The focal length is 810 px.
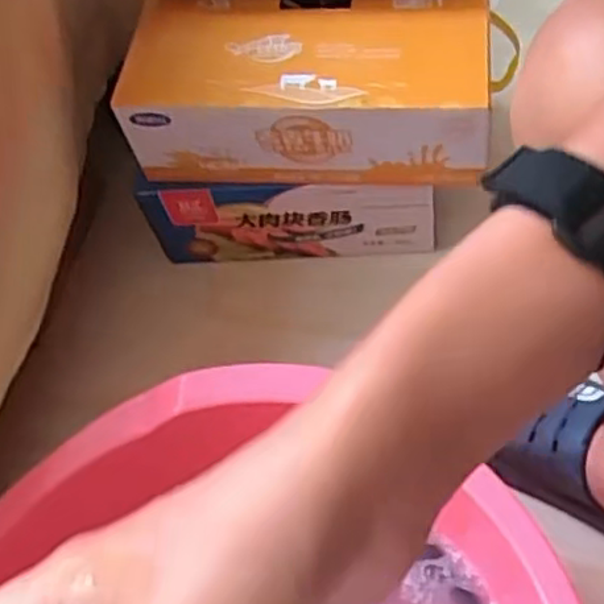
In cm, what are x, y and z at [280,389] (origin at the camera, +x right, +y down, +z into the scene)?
(-1.5, 6.6, 63.7)

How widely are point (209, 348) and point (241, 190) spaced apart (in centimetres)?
18.1

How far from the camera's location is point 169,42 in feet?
2.62

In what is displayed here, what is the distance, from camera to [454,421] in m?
0.23

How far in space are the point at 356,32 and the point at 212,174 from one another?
0.20 m

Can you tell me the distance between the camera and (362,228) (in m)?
0.88

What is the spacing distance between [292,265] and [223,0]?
0.30m

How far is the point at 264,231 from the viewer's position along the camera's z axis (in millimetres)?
899

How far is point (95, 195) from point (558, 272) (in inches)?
32.40

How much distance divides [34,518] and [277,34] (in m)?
0.47

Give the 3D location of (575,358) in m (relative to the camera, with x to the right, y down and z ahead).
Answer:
(0.082, 0.017, 0.237)

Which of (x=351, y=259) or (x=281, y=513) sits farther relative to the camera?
(x=351, y=259)

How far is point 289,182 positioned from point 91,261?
0.27 m

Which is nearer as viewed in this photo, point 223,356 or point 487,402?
point 487,402

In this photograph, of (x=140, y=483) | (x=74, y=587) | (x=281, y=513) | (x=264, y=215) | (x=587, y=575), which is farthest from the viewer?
(x=264, y=215)

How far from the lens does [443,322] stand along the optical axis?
8.74 inches

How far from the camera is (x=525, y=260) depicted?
8.99 inches

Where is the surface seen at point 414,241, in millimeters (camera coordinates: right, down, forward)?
(128, -68, 906)

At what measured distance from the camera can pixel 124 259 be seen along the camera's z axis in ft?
3.17

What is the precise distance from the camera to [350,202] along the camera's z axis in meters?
0.84

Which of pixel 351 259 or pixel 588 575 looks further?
pixel 351 259

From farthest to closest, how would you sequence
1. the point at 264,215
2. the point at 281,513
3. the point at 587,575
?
the point at 264,215, the point at 587,575, the point at 281,513

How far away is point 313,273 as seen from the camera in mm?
927
